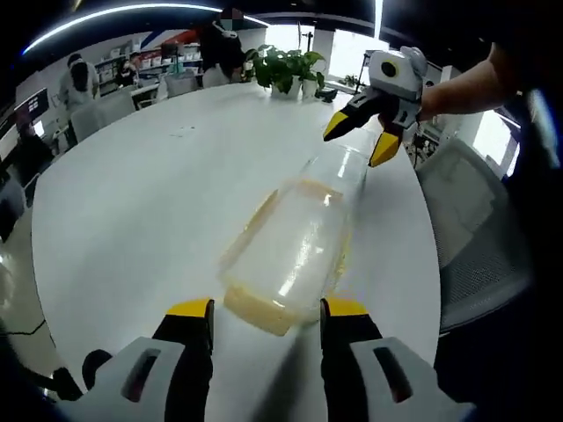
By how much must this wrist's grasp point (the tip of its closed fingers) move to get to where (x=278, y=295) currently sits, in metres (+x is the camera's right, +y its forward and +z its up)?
(0.005, 0.035, -0.025)

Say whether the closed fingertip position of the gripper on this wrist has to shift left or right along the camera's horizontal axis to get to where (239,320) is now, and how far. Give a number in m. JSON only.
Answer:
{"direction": "left", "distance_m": 0.028}

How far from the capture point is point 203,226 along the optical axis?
0.21 m

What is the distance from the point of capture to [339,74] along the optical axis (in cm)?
408.7

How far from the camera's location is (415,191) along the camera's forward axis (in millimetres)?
329

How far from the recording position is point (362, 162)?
0.38 meters

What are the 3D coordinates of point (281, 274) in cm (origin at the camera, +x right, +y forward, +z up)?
(0.5, 17.5, -6.0)

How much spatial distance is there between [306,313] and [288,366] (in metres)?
0.05

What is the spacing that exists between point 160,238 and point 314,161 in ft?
0.96

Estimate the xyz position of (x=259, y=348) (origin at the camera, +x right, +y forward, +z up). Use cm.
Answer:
(-1.3, 12.3, -11.1)

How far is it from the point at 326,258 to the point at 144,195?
27.1cm

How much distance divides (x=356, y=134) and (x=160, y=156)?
55.1 cm

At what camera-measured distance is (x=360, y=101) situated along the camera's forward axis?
0.691 feet

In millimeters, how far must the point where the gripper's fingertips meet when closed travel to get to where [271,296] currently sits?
42

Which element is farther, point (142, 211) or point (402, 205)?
point (402, 205)

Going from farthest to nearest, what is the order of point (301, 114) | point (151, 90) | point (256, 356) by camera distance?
point (151, 90) → point (301, 114) → point (256, 356)

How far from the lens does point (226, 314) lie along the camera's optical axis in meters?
0.14

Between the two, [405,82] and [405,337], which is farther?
[405,82]

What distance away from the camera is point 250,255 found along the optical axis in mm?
188

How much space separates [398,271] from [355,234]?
0.08 metres

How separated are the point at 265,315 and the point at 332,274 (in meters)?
0.08

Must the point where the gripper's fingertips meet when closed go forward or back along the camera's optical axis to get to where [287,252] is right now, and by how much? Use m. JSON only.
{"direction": "forward", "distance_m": 0.070}

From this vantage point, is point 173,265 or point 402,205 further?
point 402,205

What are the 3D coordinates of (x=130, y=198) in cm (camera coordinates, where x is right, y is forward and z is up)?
(-22.8, 22.7, 2.3)

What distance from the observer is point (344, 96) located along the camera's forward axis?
1234mm

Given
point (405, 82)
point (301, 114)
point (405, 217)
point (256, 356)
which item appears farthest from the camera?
point (301, 114)

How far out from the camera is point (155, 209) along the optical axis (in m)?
0.22
